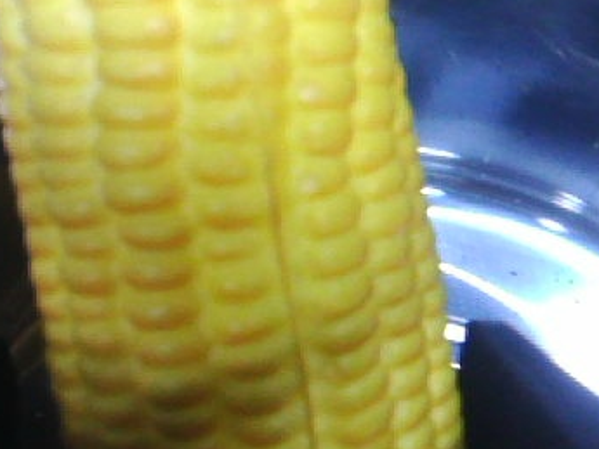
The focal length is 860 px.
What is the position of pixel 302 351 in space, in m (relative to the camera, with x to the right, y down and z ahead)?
(0.000, 0.012, 0.086)

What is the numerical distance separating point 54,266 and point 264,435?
0.03 m

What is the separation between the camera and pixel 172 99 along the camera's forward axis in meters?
0.07

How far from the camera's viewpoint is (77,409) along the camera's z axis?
0.09m

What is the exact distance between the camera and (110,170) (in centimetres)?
7.5

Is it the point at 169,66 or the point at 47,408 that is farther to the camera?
the point at 47,408

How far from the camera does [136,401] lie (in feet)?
0.27

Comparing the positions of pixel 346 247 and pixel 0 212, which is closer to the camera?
pixel 346 247

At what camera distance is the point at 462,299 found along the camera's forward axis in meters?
0.18

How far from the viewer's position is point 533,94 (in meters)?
0.15

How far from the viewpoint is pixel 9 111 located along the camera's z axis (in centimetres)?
7.9

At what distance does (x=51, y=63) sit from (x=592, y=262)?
0.13 meters

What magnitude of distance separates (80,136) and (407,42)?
0.275 ft

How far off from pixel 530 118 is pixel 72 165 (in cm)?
10.2

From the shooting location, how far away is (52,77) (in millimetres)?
74

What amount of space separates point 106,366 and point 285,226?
2.2cm

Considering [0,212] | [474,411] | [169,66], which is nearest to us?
[169,66]

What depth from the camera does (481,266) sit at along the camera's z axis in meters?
0.18

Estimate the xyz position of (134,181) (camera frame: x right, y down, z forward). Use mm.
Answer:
(-15, -4, 75)

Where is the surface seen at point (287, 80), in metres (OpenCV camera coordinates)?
(-0.001, -0.013, 0.079)

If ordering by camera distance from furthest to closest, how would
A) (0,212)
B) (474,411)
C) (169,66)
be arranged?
(0,212)
(474,411)
(169,66)

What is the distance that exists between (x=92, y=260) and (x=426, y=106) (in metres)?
0.09

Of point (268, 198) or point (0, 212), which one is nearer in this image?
point (268, 198)
